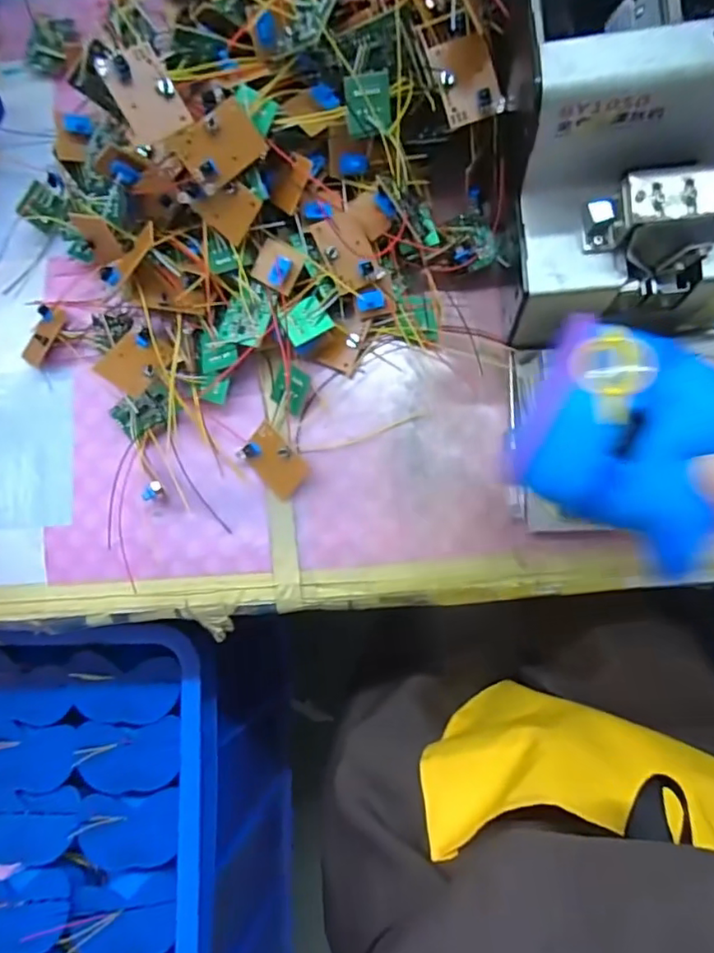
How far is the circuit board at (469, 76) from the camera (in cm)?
31.0
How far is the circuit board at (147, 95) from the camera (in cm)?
29.8
